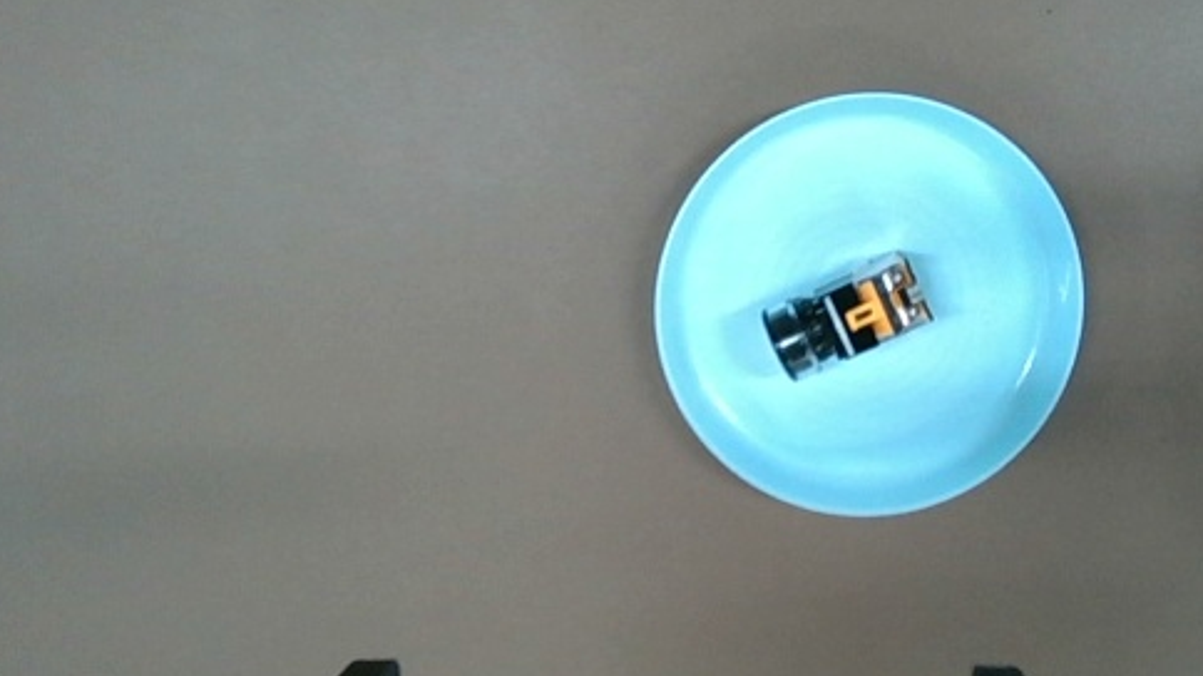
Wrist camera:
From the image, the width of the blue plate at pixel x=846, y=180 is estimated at 18.5cm.
